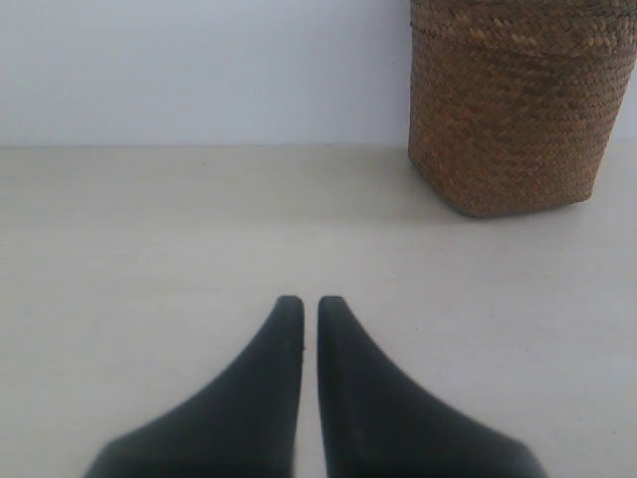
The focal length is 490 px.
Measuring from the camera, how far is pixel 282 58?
626 millimetres

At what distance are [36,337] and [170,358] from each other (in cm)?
10.7

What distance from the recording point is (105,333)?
0.376 metres

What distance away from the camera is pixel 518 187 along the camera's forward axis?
1.620ft

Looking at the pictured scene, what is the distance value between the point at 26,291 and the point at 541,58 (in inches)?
18.72

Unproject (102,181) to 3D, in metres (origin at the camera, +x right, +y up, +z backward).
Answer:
(-0.255, 0.042, -0.587)

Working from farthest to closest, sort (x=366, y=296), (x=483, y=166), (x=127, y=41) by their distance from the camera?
1. (x=127, y=41)
2. (x=483, y=166)
3. (x=366, y=296)

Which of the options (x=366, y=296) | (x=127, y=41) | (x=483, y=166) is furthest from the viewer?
(x=127, y=41)

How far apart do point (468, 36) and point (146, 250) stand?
0.351m

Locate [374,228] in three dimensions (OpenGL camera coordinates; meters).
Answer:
(0.060, -0.012, -0.502)

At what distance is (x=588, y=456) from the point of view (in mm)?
291

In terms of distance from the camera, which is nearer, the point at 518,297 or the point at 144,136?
the point at 518,297

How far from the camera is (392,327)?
381 millimetres

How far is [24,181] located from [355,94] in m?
0.422

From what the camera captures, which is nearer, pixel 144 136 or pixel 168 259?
pixel 168 259

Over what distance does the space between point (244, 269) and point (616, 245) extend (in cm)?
35.8

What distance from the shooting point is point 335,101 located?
2.158 ft

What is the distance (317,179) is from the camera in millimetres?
595

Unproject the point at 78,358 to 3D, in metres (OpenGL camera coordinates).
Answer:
(-0.171, -0.101, -0.354)

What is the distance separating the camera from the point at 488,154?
476mm

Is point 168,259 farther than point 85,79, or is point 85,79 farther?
point 85,79

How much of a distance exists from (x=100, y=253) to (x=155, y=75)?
0.275 meters

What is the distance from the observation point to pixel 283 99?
2.143 ft
